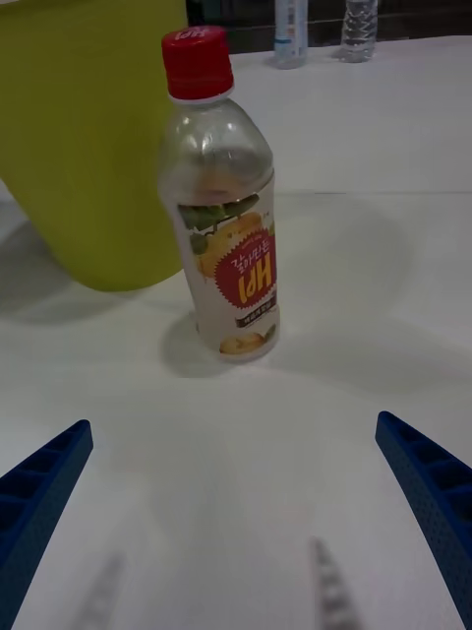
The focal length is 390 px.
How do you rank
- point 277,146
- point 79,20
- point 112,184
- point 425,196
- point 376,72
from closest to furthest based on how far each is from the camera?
point 79,20
point 112,184
point 425,196
point 277,146
point 376,72

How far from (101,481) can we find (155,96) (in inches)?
10.14

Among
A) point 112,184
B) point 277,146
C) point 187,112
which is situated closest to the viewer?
point 187,112

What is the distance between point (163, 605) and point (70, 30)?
313 millimetres

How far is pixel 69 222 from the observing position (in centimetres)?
31.0

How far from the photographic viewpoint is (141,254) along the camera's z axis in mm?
343

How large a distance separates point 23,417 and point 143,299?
5.50 inches

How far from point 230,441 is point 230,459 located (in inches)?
0.49

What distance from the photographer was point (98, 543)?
0.719 feet

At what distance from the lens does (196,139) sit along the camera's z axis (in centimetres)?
18.6

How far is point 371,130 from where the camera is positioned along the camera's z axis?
543 mm

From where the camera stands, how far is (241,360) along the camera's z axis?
0.984 feet

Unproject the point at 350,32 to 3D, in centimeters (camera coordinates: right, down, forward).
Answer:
(22.7, -54.6, 73.1)

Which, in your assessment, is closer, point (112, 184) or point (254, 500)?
point (254, 500)

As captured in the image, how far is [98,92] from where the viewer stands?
240mm

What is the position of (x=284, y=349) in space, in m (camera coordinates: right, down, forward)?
(0.041, 0.025, 0.304)

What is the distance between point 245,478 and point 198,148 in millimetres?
190

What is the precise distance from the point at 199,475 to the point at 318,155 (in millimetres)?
439

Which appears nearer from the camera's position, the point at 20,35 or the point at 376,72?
the point at 20,35

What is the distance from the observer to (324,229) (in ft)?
1.314

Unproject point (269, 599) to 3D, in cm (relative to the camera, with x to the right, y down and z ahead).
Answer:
(1.9, 14.1, 19.1)

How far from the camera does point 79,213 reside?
0.989ft

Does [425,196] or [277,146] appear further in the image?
[277,146]
